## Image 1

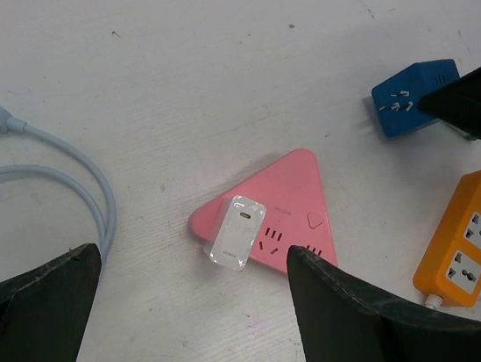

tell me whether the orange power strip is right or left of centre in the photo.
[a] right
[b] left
[a]

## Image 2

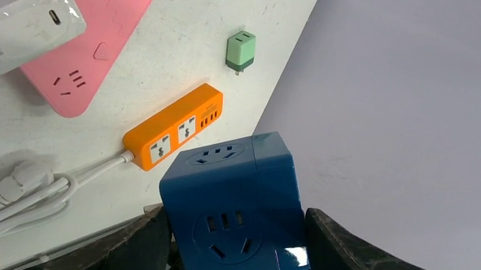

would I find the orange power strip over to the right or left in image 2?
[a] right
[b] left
[b]

